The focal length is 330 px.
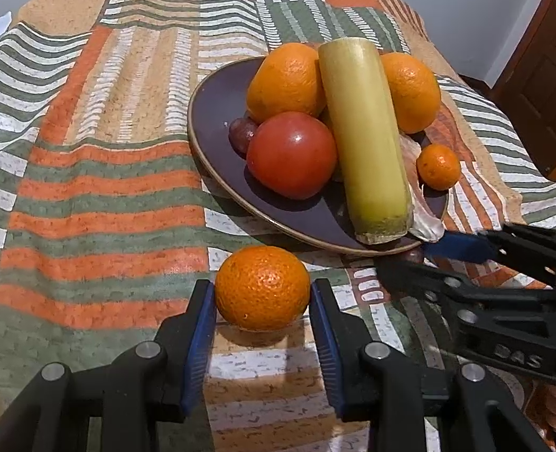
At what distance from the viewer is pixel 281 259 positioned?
0.118 m

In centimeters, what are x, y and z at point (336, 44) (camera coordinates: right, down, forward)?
(3.2, -9.6, 15.3)

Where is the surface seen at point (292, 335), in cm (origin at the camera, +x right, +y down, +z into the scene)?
(0.7, 5.2, 14.9)

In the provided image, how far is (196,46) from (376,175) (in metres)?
0.229

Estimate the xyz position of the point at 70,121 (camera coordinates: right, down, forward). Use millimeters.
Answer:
(-138, -68, 177)

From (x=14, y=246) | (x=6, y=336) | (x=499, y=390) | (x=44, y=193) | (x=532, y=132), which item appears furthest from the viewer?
(x=532, y=132)

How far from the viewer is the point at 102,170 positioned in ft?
0.552

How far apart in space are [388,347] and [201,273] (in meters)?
0.097

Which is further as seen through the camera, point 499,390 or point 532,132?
point 532,132

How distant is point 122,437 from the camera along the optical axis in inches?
1.86

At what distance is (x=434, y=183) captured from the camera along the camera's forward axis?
207mm

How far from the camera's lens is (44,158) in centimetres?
16.1

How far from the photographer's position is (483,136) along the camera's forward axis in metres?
0.308

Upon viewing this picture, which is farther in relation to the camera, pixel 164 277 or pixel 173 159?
pixel 173 159

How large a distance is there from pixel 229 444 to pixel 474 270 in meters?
0.194

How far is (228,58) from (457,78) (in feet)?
1.223

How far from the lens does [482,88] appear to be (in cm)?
177.4

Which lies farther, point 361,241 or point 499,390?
point 361,241

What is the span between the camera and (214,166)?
6.59 inches

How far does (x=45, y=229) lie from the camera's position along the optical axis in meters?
0.143

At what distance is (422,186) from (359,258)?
78 millimetres

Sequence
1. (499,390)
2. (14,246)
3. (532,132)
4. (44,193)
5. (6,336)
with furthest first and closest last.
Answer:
(532,132) → (44,193) → (14,246) → (6,336) → (499,390)

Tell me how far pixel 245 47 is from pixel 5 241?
0.269 metres
